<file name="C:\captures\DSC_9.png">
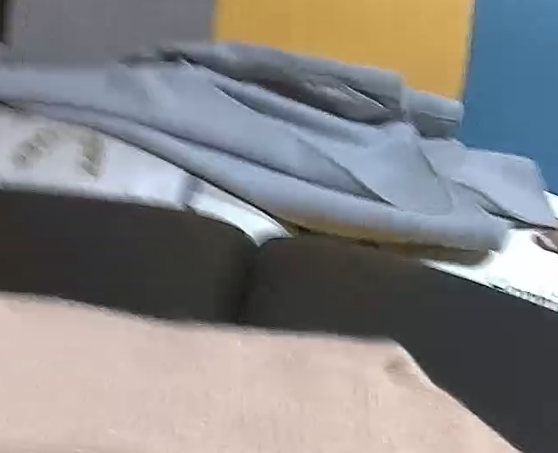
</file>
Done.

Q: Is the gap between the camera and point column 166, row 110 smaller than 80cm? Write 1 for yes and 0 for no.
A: 1
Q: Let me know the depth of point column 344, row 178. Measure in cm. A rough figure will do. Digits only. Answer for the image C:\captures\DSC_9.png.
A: 58
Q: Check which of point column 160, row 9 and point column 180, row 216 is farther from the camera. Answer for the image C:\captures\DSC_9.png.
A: point column 160, row 9
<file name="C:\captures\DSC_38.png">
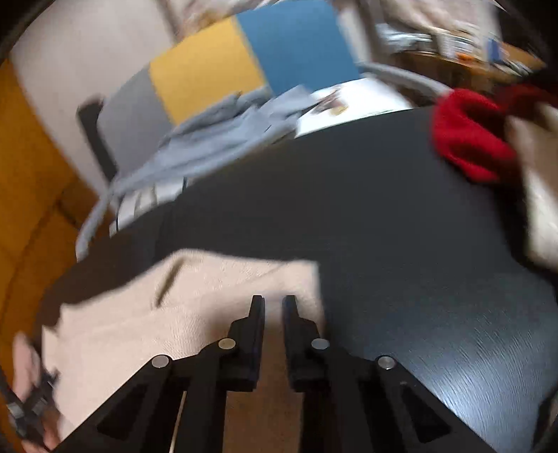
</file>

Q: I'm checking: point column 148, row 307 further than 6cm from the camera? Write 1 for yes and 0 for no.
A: 1
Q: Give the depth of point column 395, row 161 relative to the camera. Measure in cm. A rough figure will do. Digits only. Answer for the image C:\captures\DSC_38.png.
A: 19
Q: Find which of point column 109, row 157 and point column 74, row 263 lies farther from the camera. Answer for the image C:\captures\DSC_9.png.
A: point column 109, row 157
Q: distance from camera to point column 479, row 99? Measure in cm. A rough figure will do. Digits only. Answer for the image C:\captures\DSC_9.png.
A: 75
